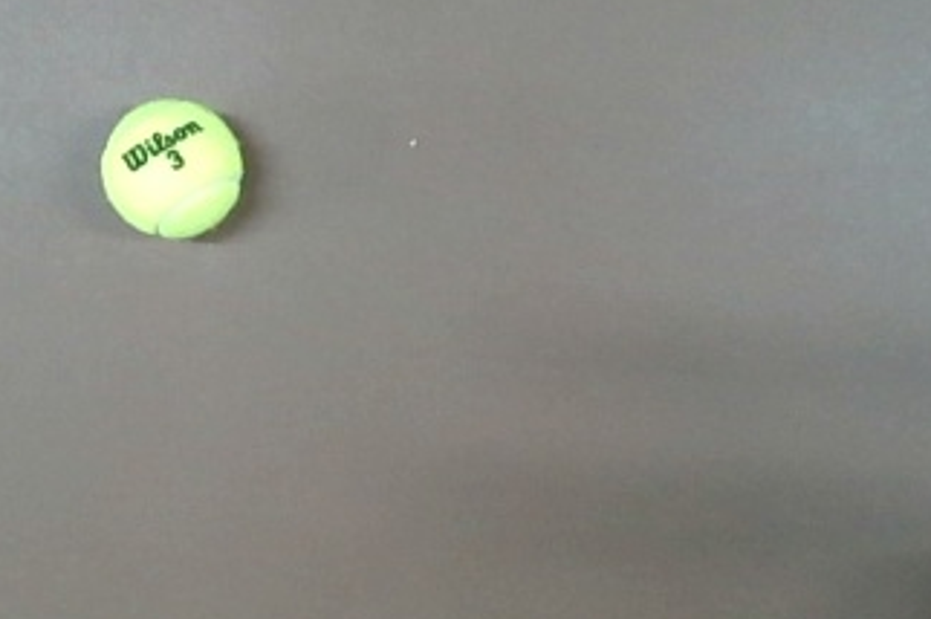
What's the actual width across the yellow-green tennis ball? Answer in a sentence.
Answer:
The yellow-green tennis ball is roughly 2.6 inches across.
